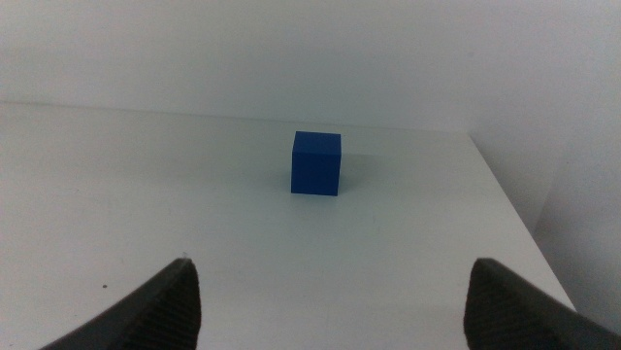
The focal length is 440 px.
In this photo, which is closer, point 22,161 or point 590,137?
point 22,161

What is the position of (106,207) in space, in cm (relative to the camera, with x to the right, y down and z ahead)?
(-19.4, 3.0, 43.3)

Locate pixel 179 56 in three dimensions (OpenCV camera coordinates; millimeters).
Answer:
(-171, -166, 606)

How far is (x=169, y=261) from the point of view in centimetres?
37.1

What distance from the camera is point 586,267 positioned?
59.1 centimetres

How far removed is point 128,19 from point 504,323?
60.9cm

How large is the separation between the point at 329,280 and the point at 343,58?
0.347m

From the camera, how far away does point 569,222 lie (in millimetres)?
636

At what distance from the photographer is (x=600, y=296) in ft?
1.840

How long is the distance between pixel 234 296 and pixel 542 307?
0.920ft

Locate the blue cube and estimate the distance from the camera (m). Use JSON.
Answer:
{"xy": [317, 162], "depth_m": 0.456}

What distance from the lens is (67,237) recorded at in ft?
1.275

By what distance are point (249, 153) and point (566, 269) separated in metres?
0.481

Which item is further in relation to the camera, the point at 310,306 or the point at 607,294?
the point at 607,294

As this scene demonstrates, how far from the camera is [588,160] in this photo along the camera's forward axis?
60.4 centimetres

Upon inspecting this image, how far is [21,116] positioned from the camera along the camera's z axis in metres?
0.605

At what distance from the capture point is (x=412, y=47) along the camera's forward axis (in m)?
0.593

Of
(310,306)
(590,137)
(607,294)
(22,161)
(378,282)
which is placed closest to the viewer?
(310,306)
